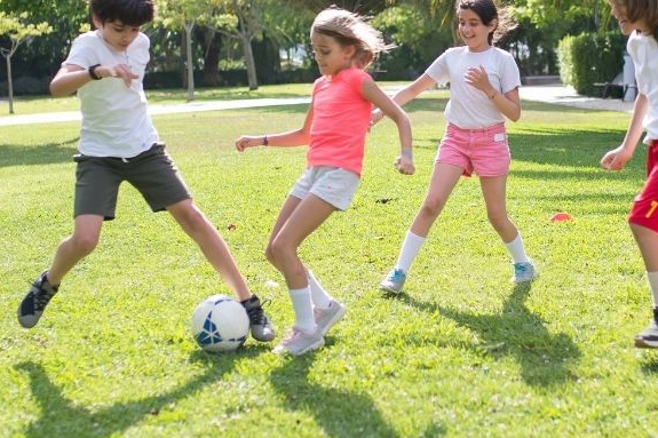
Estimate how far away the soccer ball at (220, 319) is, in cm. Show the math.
Endpoints: (191, 323), (249, 323)
Real span ≈ 26.4 cm
Apparent span = 249 − 191 = 58 px
Focal length ≈ 1060 px
Depth = focal length × real span / apparent span = 1060 × 26.4 / 58 = 482.5 cm
